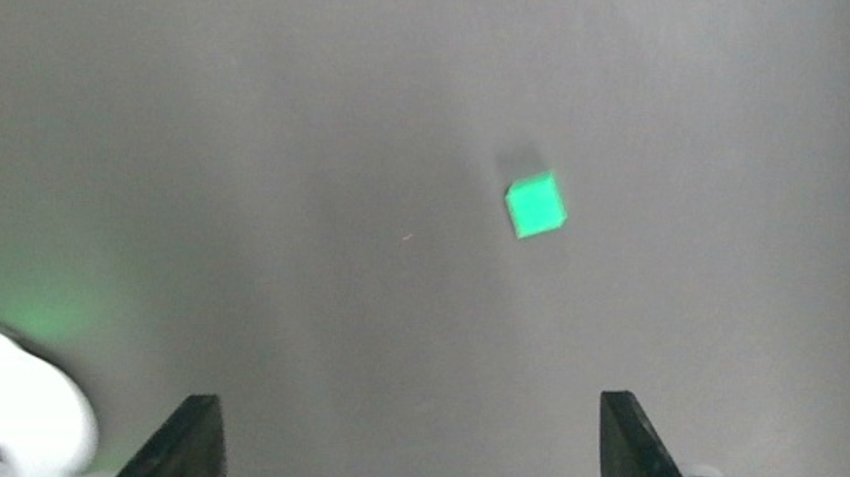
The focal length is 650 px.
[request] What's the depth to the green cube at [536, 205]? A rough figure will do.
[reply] 49 cm from the camera.
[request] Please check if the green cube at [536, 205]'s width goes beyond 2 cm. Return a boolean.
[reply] true
